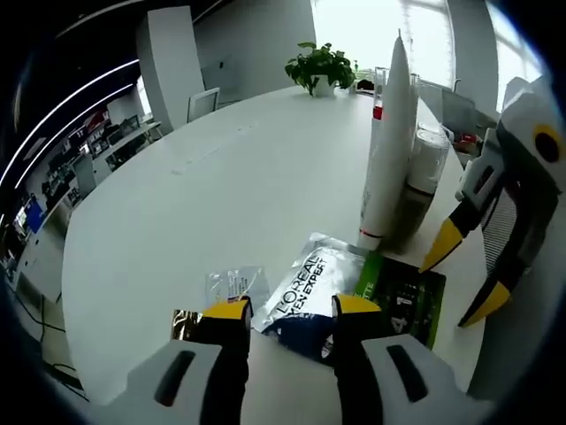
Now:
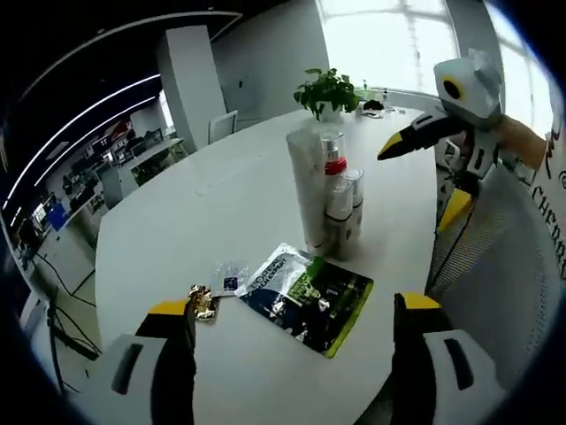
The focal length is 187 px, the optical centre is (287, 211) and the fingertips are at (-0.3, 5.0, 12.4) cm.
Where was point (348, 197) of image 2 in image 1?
[438, 161]
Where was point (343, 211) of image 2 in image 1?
[431, 180]
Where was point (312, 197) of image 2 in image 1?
[397, 158]
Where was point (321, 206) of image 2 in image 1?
[402, 174]
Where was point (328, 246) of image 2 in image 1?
[389, 234]
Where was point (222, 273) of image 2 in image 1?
[223, 291]
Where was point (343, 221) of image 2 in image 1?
[431, 195]
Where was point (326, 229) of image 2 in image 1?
[400, 208]
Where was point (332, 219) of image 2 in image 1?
[416, 192]
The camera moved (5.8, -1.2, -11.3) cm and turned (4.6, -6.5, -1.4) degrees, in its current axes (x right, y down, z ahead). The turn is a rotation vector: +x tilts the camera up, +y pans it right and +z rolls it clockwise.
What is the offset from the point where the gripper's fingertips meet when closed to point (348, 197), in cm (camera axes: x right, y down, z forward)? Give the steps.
Same point in image 1: (438, 161)
Lens distortion: too large to triangulate
Depth by eye ≈ 20.1 cm
Right of the camera ≈ 6.8 cm
Down from the camera ≈ -1.5 cm
From the fingertips = (right, down, depth) - fingertips = (6.8, -1.5, 20.1) - (-0.3, 5.0, 12.4) = (7.1, -6.5, 7.7) cm
If I closed now, would that point be between the fingertips? no
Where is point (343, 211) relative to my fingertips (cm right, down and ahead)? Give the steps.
Same point in image 1: (431, 180)
Lens distortion: too large to triangulate
Depth by eye ≈ 20.7 cm
Right of the camera ≈ 6.4 cm
Down from the camera ≈ -0.1 cm
From the fingertips = (right, down, depth) - fingertips = (6.4, -0.1, 20.7) - (-0.3, 5.0, 12.4) = (6.7, -5.1, 8.3) cm
If I closed now, would that point be between the fingertips? no
